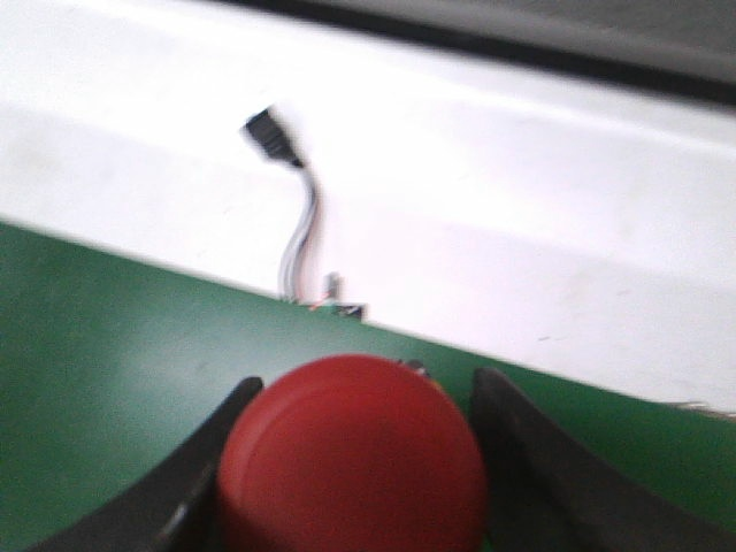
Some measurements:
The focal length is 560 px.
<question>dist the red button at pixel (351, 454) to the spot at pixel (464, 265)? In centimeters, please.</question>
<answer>24.6 centimeters</answer>
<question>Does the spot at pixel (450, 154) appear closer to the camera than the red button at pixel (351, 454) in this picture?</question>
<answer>no</answer>
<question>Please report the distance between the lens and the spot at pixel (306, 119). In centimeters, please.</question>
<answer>34.4 centimeters</answer>
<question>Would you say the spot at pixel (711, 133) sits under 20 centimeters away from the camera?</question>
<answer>no</answer>
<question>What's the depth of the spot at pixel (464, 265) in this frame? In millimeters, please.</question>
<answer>312 millimeters</answer>
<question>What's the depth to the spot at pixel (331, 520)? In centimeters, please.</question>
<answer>7.0 centimeters</answer>
